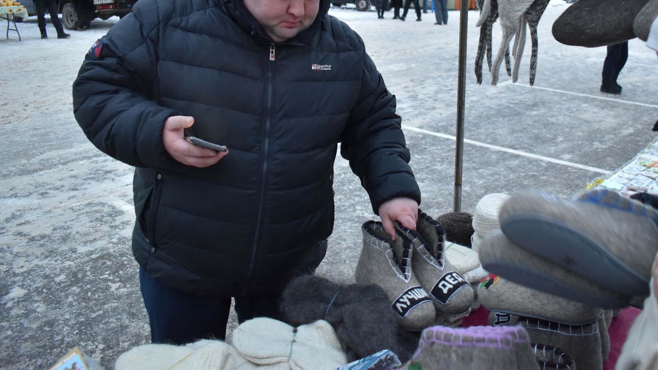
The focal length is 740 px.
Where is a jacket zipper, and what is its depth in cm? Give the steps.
Location: (264, 164)
Edge pixels: (247, 292), (273, 43)
Size in pixels = √((273 − 247)² + (292 − 43)²) = 250 px
True size ≈ 63.1 cm
Depth = focal length × true size ÷ size in pixels = 740 × 63.1 ÷ 250 = 186.8 cm
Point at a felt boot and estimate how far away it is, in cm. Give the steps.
Location: (589, 235)
Edge pixels: (500, 210), (654, 254)
Size in pixels = √((654 − 500)² + (254 − 210)²) = 160 px
True size ≈ 27.5 cm
Depth = focal length × true size ÷ size in pixels = 740 × 27.5 ÷ 160 = 127.2 cm
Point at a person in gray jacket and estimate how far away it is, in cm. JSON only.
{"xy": [247, 108], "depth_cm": 185.6}
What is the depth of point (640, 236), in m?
1.313
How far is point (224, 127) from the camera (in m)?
1.839
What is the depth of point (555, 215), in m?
1.265
